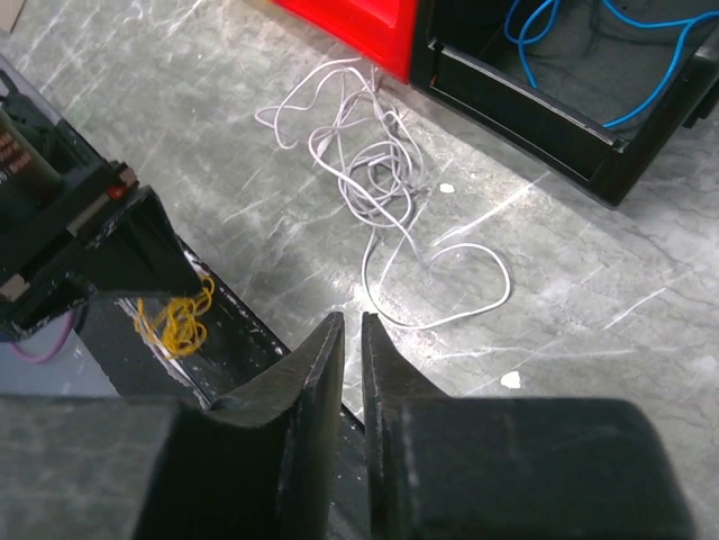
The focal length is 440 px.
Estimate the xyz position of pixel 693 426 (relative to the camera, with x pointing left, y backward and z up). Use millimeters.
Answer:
(-138, -185, -67)

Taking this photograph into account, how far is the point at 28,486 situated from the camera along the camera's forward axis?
0.098ft

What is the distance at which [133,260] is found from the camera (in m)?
0.240

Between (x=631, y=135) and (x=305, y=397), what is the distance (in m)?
0.200

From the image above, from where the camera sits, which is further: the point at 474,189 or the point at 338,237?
the point at 338,237

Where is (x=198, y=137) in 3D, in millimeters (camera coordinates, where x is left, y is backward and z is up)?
(128, -332, 98)

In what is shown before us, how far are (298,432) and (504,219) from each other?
176 millimetres

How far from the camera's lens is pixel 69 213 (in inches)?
7.83

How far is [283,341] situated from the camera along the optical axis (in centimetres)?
27.6

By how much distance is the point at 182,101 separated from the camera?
0.344 m

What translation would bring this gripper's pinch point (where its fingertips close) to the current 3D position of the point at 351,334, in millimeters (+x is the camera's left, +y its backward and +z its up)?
(5, -108, -20)

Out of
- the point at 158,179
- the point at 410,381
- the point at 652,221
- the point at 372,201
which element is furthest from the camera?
the point at 158,179

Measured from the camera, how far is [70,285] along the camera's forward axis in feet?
0.678

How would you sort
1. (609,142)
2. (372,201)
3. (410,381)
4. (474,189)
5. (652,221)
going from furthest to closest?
(372,201) > (474,189) > (652,221) > (609,142) > (410,381)

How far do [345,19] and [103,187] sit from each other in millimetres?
153

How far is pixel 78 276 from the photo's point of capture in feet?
0.688

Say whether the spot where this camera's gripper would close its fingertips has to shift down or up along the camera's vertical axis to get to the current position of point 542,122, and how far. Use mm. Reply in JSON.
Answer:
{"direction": "up", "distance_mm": 81}

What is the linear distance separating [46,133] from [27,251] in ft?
0.955

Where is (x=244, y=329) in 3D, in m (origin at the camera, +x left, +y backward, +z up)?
(0.081, -0.290, -0.040)

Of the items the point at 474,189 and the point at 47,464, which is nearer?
the point at 47,464

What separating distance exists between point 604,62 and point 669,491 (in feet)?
0.791

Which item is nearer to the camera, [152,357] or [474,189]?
[474,189]

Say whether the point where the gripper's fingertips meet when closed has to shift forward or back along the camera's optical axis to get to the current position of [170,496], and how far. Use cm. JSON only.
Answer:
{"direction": "back", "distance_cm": 10.9}

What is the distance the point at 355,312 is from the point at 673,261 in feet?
0.524

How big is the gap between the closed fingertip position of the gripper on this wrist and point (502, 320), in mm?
104

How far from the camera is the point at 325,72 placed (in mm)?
289

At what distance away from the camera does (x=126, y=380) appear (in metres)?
0.324
